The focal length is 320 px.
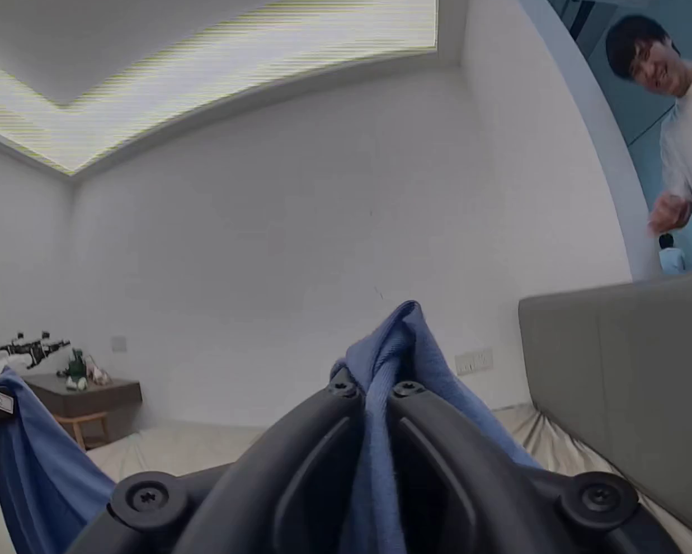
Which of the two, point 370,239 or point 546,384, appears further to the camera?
point 370,239

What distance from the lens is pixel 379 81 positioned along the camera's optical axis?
1653 mm

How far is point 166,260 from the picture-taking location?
1842 mm

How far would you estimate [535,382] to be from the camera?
3.932ft

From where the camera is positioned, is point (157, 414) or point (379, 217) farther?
point (157, 414)

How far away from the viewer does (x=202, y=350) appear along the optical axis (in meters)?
1.722

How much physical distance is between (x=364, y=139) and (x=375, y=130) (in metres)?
0.080

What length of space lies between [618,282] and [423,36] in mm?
1623

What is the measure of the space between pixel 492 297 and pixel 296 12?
5.863 feet

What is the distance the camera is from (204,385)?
1.701 meters

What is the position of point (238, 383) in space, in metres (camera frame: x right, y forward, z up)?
(-0.599, 1.656, -0.593)

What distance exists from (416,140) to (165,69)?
5.414 ft

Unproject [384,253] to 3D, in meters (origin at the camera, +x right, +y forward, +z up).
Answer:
(0.186, 1.549, 0.113)

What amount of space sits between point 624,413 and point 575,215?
1.932 ft

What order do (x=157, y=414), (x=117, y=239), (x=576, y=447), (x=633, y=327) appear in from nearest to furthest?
(x=633, y=327)
(x=576, y=447)
(x=157, y=414)
(x=117, y=239)

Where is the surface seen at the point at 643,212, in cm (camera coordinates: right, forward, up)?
(74.2, 54.9, 13.8)

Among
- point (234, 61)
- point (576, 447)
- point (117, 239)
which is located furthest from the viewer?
point (117, 239)

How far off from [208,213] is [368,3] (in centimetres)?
150.2

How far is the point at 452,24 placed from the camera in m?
1.225

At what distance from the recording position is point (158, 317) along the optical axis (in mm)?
1817

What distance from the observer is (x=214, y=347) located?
5.598 feet

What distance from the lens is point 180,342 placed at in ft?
5.779

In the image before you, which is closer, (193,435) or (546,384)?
(546,384)
